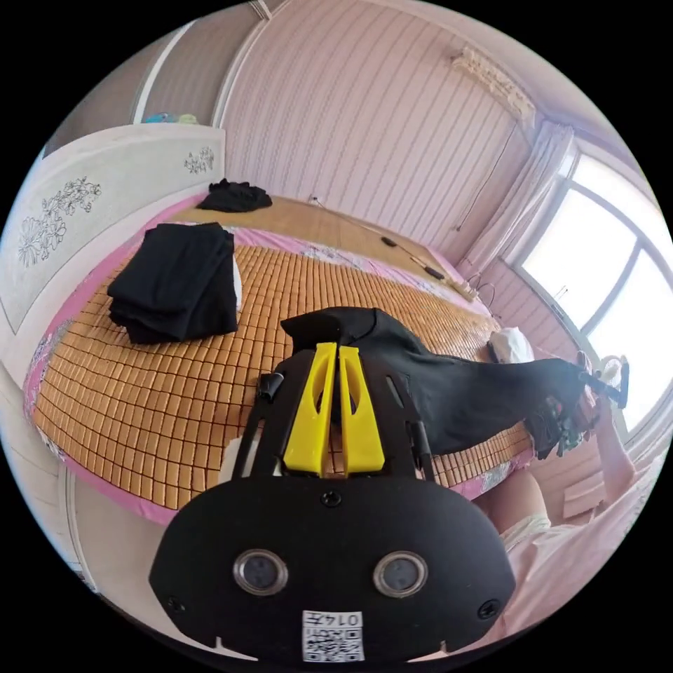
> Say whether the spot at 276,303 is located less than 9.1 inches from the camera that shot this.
no
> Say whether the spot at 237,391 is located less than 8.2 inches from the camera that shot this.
no
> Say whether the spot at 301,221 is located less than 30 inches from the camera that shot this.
no
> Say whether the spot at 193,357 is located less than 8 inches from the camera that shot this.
no
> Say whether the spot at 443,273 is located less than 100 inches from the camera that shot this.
yes
